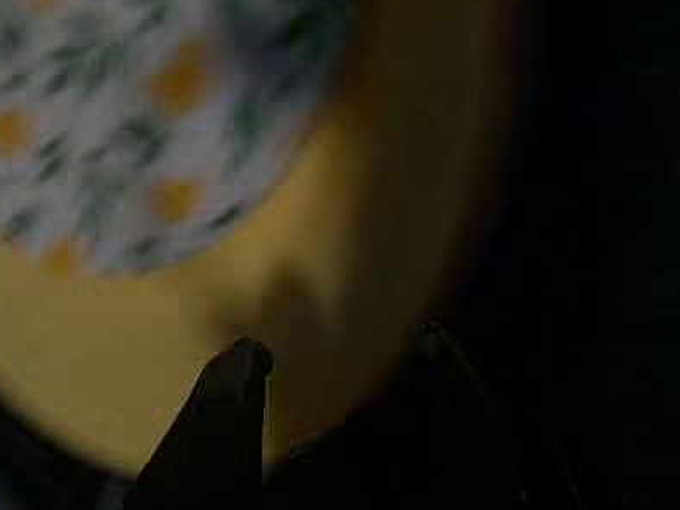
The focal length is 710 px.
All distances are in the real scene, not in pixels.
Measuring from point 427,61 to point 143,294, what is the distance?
0.308 feet

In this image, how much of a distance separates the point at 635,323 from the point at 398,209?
0.159 ft

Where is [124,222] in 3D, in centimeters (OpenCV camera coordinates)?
(-5.2, -0.8, 16.7)

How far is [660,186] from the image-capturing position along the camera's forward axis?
121 millimetres

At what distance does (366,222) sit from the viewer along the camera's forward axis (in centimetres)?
12.4

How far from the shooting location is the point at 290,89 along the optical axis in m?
0.128

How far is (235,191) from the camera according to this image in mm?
144

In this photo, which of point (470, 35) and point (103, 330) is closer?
point (470, 35)

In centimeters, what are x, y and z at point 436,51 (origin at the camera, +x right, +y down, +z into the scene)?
(1.4, -3.1, 10.8)

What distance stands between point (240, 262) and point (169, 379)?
4.3 cm

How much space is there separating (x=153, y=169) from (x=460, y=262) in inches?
3.02

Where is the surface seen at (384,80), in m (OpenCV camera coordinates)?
(0.007, -0.028, 0.116)

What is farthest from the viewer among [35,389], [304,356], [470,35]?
[35,389]

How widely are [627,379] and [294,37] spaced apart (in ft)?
0.284

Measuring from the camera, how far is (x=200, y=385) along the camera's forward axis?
97 mm

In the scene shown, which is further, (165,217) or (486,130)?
(165,217)

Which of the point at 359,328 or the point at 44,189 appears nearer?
the point at 359,328

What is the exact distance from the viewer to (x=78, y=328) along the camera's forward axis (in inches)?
7.39

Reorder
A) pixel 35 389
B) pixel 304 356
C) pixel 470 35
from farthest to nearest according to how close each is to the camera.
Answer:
pixel 35 389, pixel 304 356, pixel 470 35

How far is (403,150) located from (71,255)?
0.352ft

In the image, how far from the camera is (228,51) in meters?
0.134

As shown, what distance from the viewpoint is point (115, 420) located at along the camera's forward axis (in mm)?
187

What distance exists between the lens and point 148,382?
0.175 metres
